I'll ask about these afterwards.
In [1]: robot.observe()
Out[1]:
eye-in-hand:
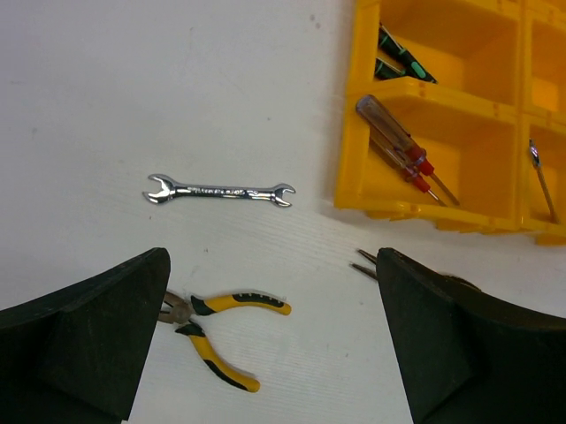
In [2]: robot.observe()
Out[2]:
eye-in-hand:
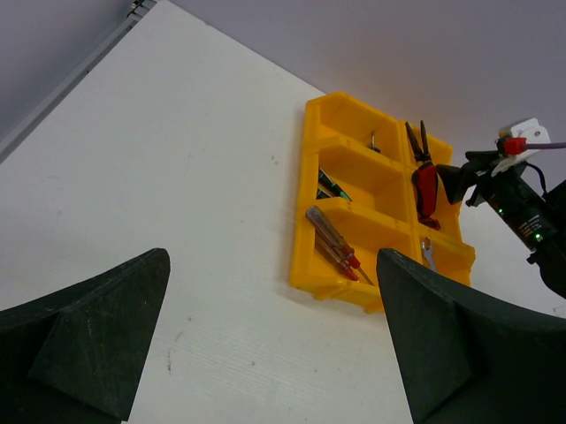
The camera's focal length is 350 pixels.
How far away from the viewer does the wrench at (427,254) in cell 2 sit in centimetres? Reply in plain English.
The wrench at (427,254) in cell 2 appears at a camera distance of 52.2 centimeters.

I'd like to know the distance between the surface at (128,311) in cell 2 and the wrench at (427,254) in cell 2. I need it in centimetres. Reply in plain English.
distance from the surface at (128,311) in cell 2 to the wrench at (427,254) in cell 2 is roughly 49.0 centimeters

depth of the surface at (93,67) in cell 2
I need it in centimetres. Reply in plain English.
From the look of it, the surface at (93,67) in cell 2 is 51.0 centimeters from the camera.

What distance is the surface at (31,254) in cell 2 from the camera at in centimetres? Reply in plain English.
Measured from the camera, the surface at (31,254) in cell 2 is 36.1 centimeters away.

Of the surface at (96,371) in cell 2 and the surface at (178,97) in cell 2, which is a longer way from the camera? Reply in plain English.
Of the surface at (96,371) in cell 2 and the surface at (178,97) in cell 2, the more distant from the viewpoint is the surface at (178,97) in cell 2.

